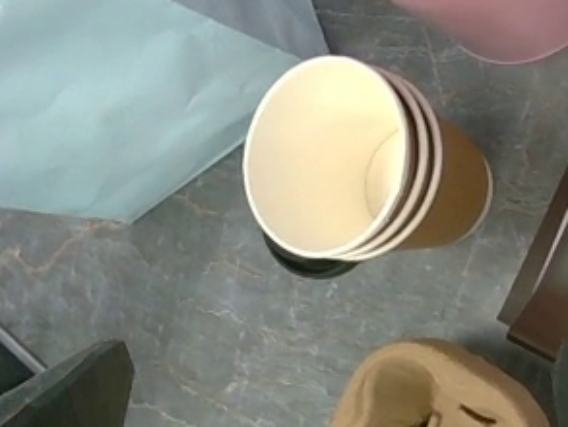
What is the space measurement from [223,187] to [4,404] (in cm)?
42.1

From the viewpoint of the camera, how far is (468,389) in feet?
1.107

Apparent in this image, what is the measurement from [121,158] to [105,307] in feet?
0.514

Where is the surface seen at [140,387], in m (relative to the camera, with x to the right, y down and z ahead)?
(-0.104, 0.127, 0.558)

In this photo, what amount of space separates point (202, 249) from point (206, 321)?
5.0cm

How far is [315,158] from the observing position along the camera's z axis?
38.6 cm

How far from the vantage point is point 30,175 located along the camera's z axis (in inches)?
18.95

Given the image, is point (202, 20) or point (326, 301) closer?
point (202, 20)

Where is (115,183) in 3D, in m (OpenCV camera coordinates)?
(-0.110, -0.019, 0.513)

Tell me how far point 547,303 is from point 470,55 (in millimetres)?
146

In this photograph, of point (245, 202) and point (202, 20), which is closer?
point (202, 20)

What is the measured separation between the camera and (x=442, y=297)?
41.7cm

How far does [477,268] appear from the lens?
406mm

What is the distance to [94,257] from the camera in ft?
1.998

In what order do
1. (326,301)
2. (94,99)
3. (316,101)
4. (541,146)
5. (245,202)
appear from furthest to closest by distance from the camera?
(245,202)
(326,301)
(94,99)
(541,146)
(316,101)

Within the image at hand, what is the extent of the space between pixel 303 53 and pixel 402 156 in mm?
165

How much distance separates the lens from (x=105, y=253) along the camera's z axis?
60.1cm

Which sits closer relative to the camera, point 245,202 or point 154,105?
point 154,105

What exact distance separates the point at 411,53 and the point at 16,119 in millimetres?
225

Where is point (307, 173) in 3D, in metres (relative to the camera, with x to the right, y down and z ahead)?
(0.012, -0.020, 0.383)

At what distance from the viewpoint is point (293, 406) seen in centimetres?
47.3

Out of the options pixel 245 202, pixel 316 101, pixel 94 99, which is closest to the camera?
pixel 316 101

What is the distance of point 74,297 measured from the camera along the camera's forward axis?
620 millimetres
